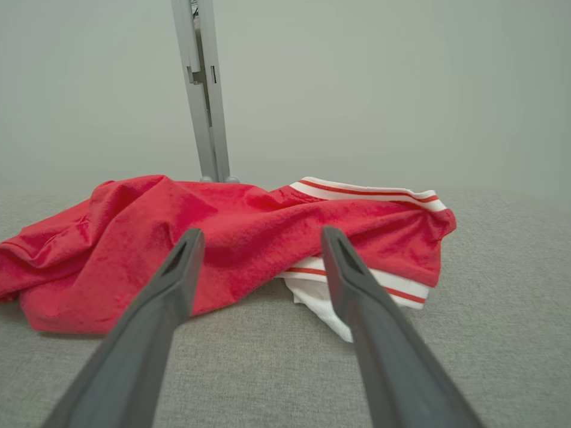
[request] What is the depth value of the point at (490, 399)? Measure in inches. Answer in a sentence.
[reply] The depth is 7.4 inches.
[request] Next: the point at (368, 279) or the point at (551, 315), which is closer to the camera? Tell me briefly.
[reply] The point at (368, 279), I think.
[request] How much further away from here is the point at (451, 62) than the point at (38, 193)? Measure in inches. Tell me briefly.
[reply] by 8.2 inches
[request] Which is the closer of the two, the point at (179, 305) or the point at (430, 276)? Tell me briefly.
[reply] Going with the point at (179, 305).
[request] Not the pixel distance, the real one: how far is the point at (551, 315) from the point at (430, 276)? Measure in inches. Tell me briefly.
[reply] Somewhere around 4.7 inches.
